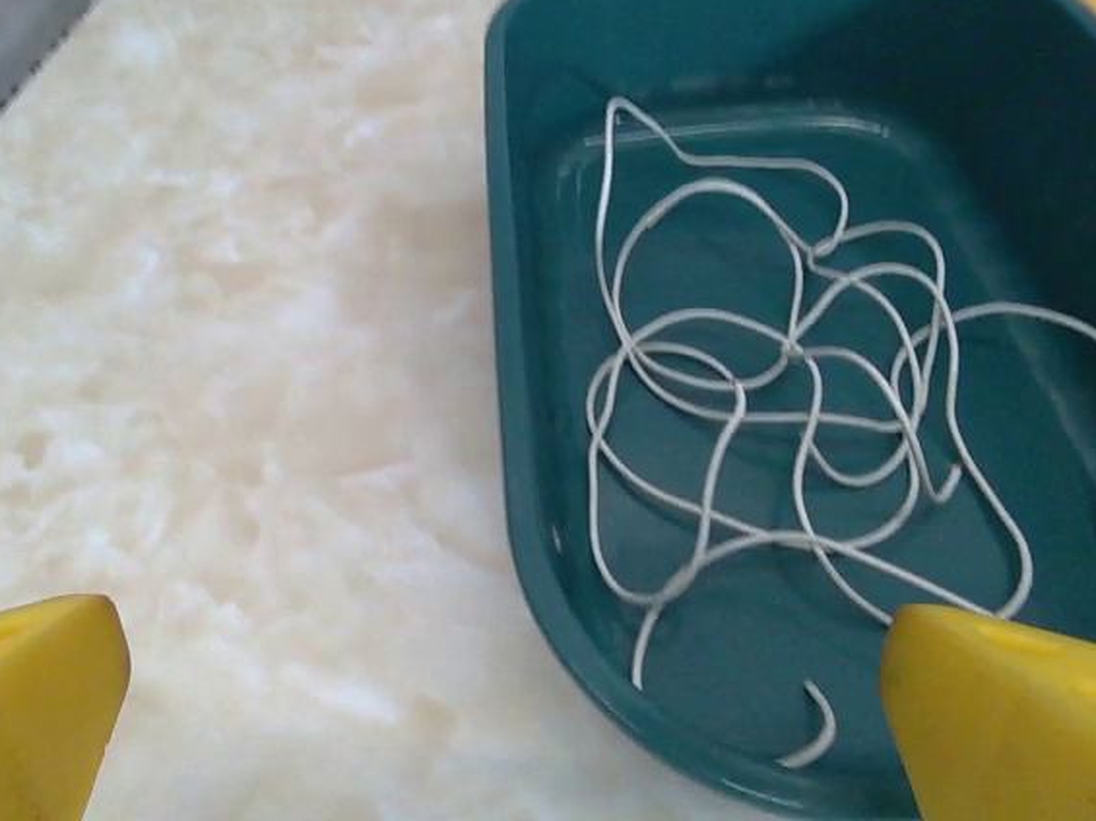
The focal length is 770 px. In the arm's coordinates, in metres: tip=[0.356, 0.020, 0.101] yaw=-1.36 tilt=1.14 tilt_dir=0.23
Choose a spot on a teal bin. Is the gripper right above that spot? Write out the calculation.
Teal bin: pixel (910, 63)
Going straight down, the gripper lands at: (520, 781)
Gap right in the image ≈ 0.137 m
Gap up in the image ≈ 0.208 m
Image right, in the arm's axes = (cos(yaw), sin(yaw)) = (cos(-1.36), sin(-1.36)) = (0.209, -0.978)
Image up, in the arm's axes = (-sin(yaw), cos(yaw)) = (0.978, 0.209)
Move = gap right * image right + gap up * image up = 0.137 * (0.209, -0.978) + 0.208 * (0.978, 0.209) = (0.232, -0.091) m
Target = tip + move = (0.356, 0.020) + (0.232, -0.091) = (0.588, -0.071) m
Distance to move = sqrt(0.232^2 + (-0.091)^2) = 0.249 m
Lined up (within 0.02 m)? 0.249 >= 0.02, so no
